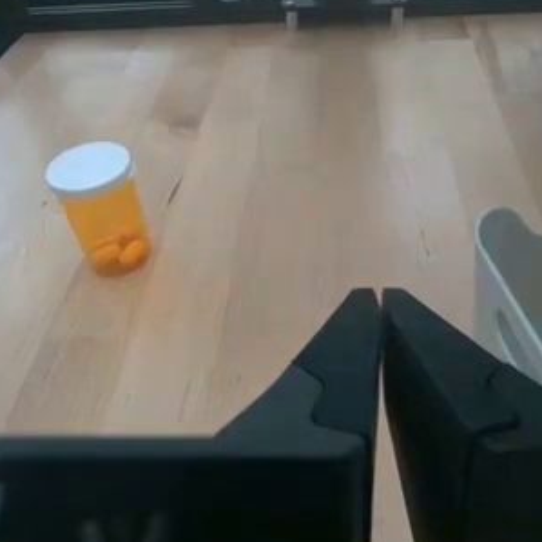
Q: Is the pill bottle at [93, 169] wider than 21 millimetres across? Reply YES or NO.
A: YES.
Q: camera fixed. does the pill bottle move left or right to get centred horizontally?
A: right
